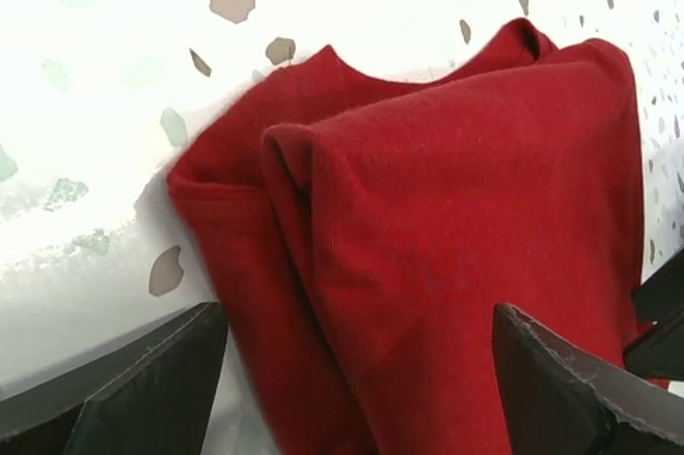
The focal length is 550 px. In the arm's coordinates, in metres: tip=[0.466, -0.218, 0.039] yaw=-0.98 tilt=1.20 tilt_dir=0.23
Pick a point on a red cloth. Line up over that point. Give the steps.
Red cloth: pixel (366, 213)
Spot straight below the gripper: (352, 316)
Error right in the picture ≈ -0.002 m
Error up in the picture ≈ 0.028 m
Picture right, in the arm's axes = (cos(yaw), sin(yaw)) = (cos(-0.98), sin(-0.98)) = (0.557, -0.830)
Picture up, in the arm's axes = (-sin(yaw), cos(yaw)) = (0.830, 0.557)
Move = error right × picture right + error up × picture up = -0.002 × (0.557, -0.830) + 0.028 × (0.830, 0.557) = (0.022, 0.017) m
New position = tip + move = (0.466, -0.218) + (0.022, 0.017) = (0.488, -0.201) m
Distance to move = √(0.022² + 0.017²) = 0.028 m
Lined up before the move (within 0.02 m)? 0.028 ≥ 0.02, so no
